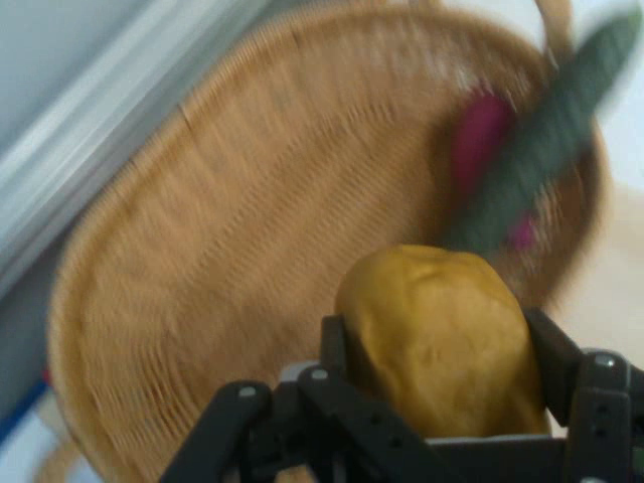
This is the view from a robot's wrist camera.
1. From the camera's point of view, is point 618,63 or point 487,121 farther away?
Point 487,121.
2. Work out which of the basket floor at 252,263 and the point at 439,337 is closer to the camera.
The point at 439,337.
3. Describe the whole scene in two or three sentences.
A black gripper holds a rounded, yellow-brown object above a tan woven basket. Inside the basket, toward one side, are a long dark green item and something magenta. The background is blurry, with a grey metallic-looking strip along one side.
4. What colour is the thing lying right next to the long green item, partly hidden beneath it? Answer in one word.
Magenta
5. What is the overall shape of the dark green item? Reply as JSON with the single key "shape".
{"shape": "long cylinder"}
